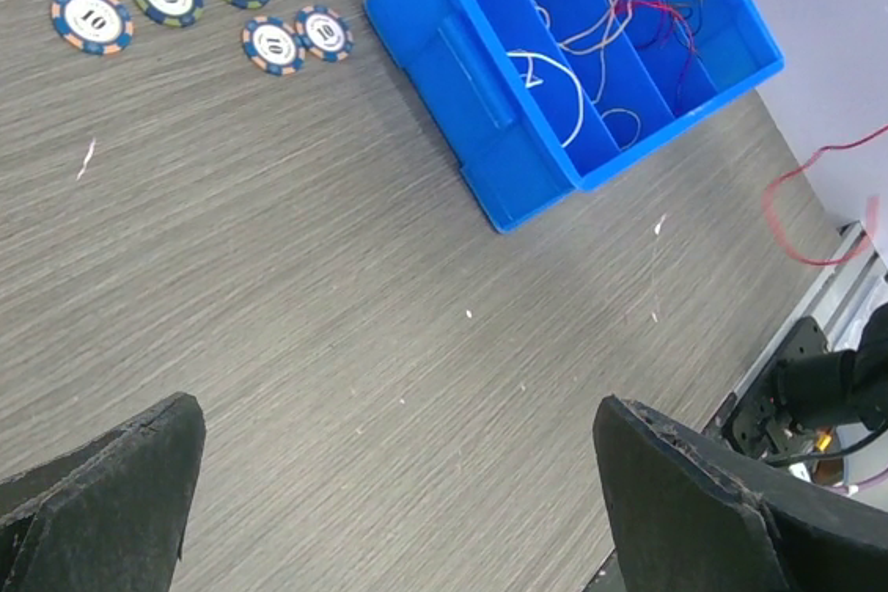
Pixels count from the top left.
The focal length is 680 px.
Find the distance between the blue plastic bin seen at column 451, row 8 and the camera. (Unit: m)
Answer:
Around 0.416 m
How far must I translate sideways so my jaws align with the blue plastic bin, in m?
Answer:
Right 0.023 m
